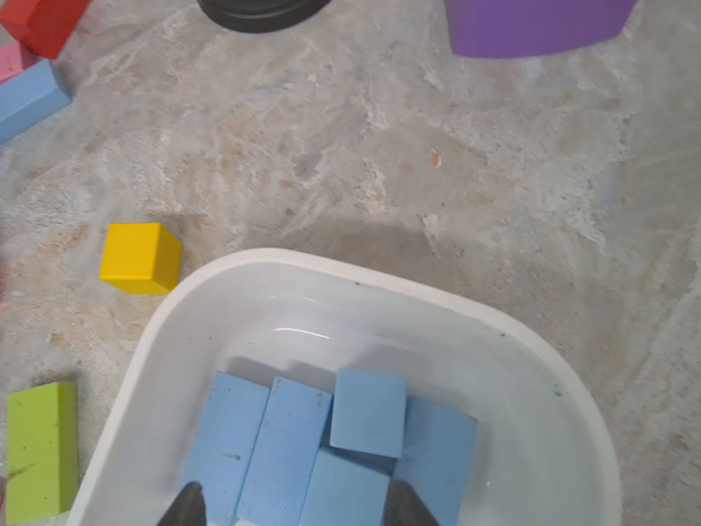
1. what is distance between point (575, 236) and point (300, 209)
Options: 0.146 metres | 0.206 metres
0.146 metres
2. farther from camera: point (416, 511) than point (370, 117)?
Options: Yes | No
No
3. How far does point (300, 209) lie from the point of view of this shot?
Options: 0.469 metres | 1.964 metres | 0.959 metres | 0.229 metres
0.229 metres
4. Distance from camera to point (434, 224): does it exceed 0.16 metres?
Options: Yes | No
Yes
